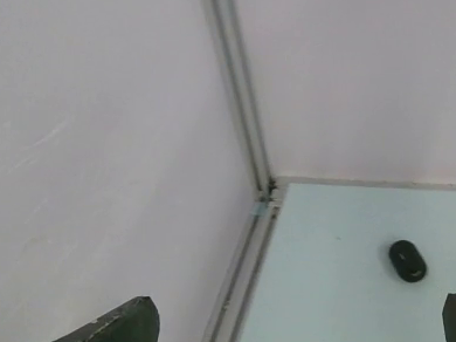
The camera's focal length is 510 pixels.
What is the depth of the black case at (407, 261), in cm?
69.1
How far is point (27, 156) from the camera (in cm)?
36.3
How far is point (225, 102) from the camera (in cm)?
69.7
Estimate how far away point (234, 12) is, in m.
0.642
